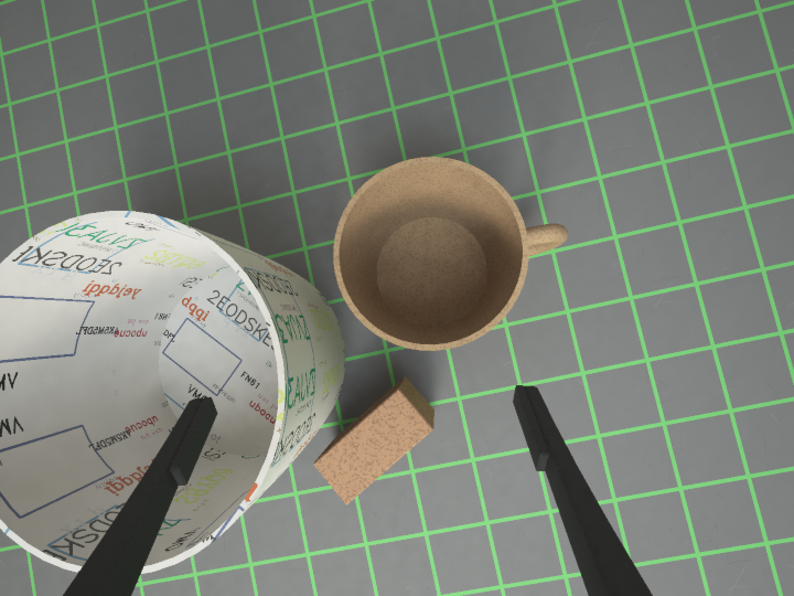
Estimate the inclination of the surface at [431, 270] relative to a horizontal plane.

around 0 deg

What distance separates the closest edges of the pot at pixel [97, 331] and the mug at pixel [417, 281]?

around 2.3 cm

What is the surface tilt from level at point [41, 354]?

around 89 deg

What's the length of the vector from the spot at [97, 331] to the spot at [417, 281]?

around 20.3 cm

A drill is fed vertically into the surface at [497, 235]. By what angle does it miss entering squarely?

around 85 deg

